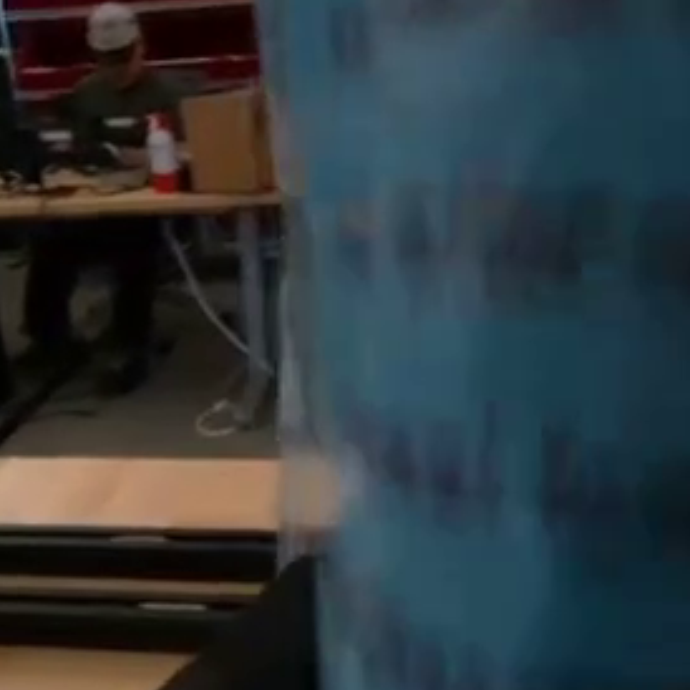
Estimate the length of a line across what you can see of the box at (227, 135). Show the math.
Physical span ~ 25.0 cm
Opposite edges: (222, 94), (235, 191)
Span in the image = sqrt((235 - 222)**2 + (191 - 94)**2) = 98 px
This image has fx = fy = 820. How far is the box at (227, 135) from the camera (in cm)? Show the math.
Depth = focal length * physical span / span in the image = 820 * 25.0 / 98 = 209.2 cm
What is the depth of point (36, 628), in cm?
37.3
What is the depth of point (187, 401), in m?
2.766
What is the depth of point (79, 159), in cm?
262.4
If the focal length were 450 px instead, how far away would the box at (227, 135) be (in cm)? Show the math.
Depth = focal length * physical span / span in the image = 450 * 25.0 / 98 = 114.8 cm
